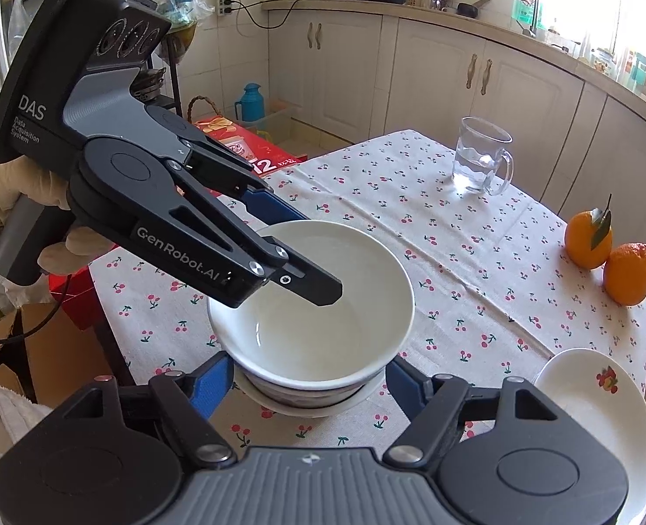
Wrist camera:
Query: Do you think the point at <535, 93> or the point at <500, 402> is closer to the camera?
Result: the point at <500, 402>
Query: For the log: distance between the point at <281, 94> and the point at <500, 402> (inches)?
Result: 78 inches
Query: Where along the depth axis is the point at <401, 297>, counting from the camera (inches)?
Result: 6 inches
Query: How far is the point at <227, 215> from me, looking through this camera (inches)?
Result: 5 inches
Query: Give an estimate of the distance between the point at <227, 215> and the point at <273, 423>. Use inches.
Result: 6 inches
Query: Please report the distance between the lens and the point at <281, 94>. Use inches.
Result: 69 inches
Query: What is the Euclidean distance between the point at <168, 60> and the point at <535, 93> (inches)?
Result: 54 inches
